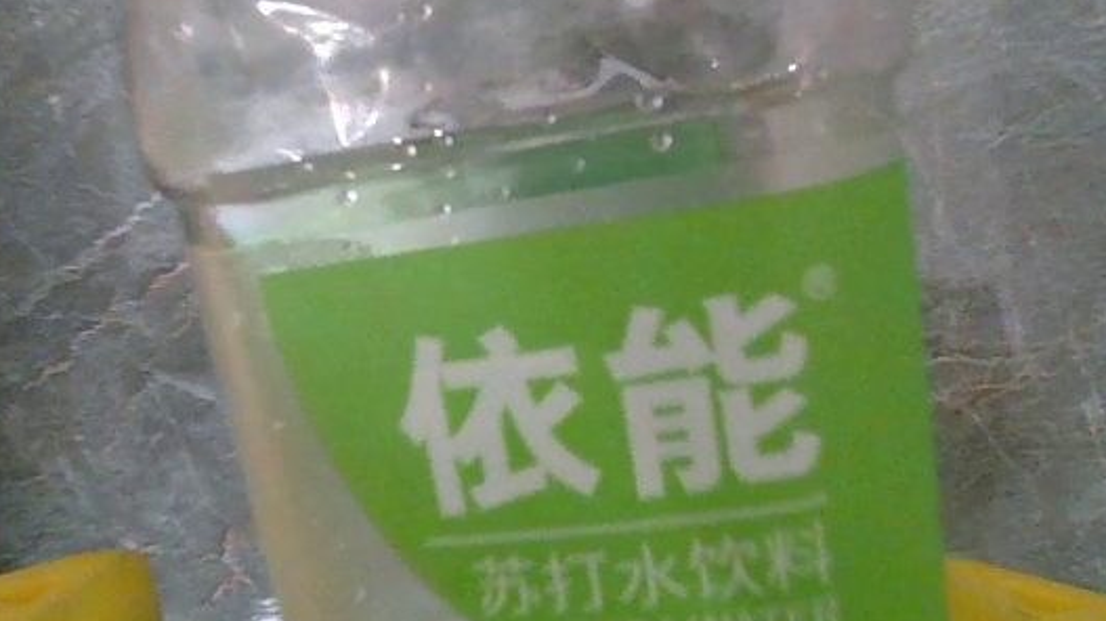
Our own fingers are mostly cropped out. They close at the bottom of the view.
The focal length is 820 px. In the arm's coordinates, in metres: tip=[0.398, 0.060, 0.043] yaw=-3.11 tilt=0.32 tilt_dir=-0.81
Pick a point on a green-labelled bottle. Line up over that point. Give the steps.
Green-labelled bottle: at (603, 481)
Where the gripper would land: (530, 593)
Gap right in the image ≈ 0.011 m
Gap up in the image ≈ 0.027 m
Image right, in the arm's axes = (cos(yaw), sin(yaw)) = (cos(-3.11), sin(-3.11)) = (-1.000, -0.032)
Image up, in the arm's axes = (-sin(yaw), cos(yaw)) = (0.032, -1.000)
Move = gap right × image right + gap up × image up = 0.011 × (-1.000, -0.032) + 0.027 × (0.032, -1.000) = (-0.010, -0.027) m
Goal = tip + move = (0.398, 0.060) + (-0.010, -0.027) = (0.388, 0.033) m
Distance to move = √((-0.010)² + (-0.027)²) = 0.029 m
Already lined up (within 0.02 m)? 0.029 ≥ 0.02, so no
